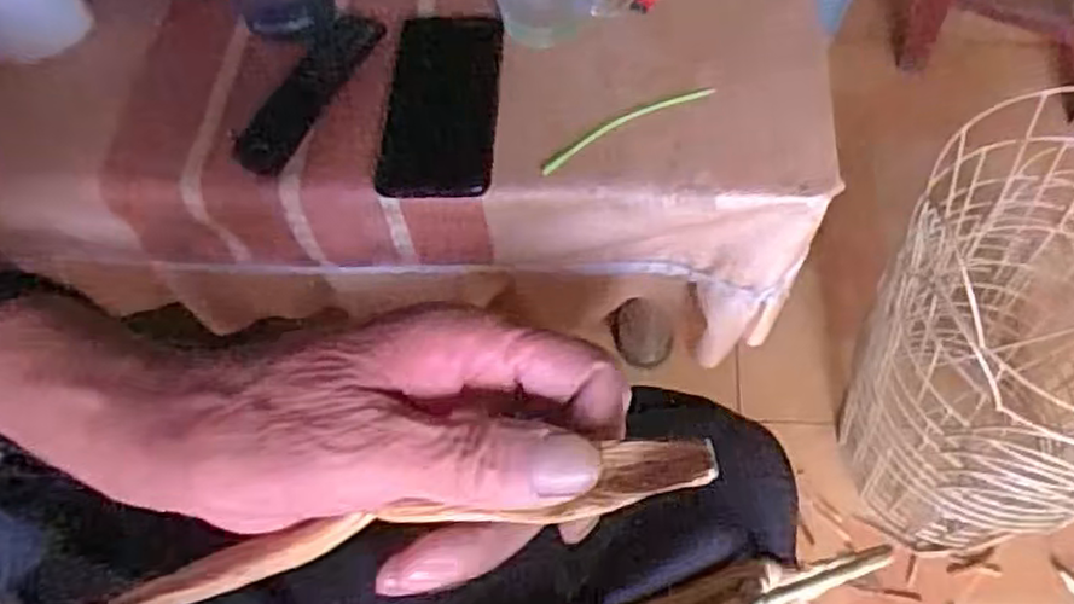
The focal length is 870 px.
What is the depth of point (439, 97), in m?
0.622
